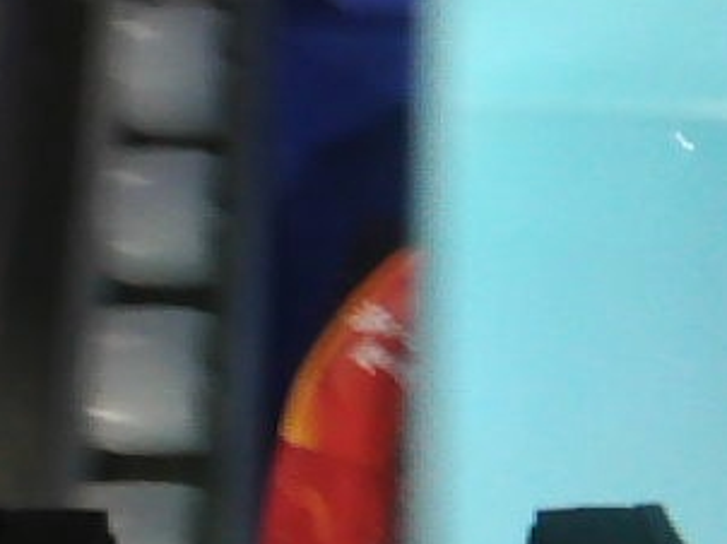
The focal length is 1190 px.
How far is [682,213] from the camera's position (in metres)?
0.266

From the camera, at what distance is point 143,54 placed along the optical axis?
0.273 meters

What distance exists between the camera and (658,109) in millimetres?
269

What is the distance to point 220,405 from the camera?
250 mm

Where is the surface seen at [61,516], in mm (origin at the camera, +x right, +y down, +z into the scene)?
(-29, 24, 115)

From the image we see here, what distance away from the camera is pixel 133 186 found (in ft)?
0.849

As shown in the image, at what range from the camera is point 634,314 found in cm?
26.7

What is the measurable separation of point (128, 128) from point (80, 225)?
3.0cm

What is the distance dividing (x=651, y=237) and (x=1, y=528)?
0.621 ft

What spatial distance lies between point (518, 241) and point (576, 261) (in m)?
0.014

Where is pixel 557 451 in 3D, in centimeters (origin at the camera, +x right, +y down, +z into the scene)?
(4.2, 3.9, 26.5)

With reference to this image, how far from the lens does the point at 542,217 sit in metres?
0.274

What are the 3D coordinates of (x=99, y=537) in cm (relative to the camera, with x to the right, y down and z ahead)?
(-2.4, 2.4, 10.8)

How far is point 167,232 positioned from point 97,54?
0.047 metres

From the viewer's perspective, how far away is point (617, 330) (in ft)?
0.878

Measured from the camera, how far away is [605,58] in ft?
0.869

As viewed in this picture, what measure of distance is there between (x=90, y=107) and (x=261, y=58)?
4.2 centimetres
